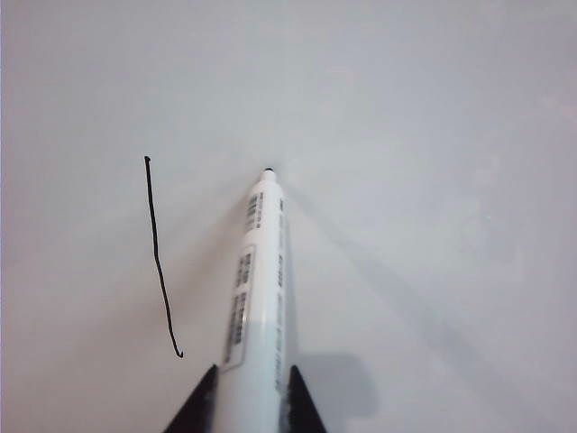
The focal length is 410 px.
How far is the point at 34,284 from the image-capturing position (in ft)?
0.92

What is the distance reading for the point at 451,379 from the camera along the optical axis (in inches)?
7.84

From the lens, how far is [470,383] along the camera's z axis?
0.20 meters

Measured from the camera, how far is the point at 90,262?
0.816 ft

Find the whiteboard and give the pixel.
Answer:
[433,135]

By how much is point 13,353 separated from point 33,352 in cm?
3.0

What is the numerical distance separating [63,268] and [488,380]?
25.1cm

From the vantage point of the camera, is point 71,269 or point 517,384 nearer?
point 517,384

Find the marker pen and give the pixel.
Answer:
(257,299)

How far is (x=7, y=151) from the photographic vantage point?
245 millimetres

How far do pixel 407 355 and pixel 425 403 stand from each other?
30 millimetres

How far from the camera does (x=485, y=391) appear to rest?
196 millimetres

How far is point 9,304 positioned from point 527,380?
13.04 inches

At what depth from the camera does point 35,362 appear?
30.6 centimetres

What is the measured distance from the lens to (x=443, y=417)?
0.21 meters

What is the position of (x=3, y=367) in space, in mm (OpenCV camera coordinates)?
(-239, 125, 336)

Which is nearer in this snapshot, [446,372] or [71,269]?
[446,372]

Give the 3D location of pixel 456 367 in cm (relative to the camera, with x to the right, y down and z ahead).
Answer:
(7.7, 7.2, 19.6)
